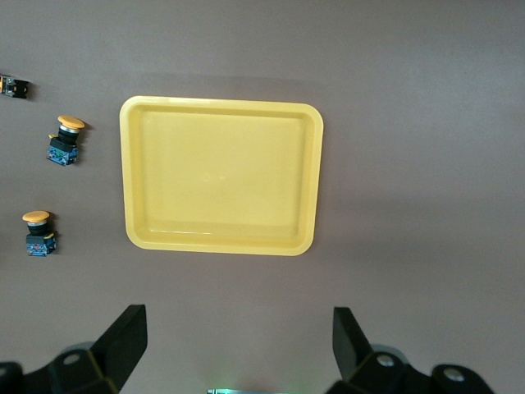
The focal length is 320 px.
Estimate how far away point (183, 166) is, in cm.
56.2
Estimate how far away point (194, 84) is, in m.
0.53
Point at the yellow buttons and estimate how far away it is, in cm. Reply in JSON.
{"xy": [38, 232], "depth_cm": 56.7}
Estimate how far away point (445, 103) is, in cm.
53.3
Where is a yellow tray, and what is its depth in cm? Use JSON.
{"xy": [222, 103], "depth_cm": 51.8}
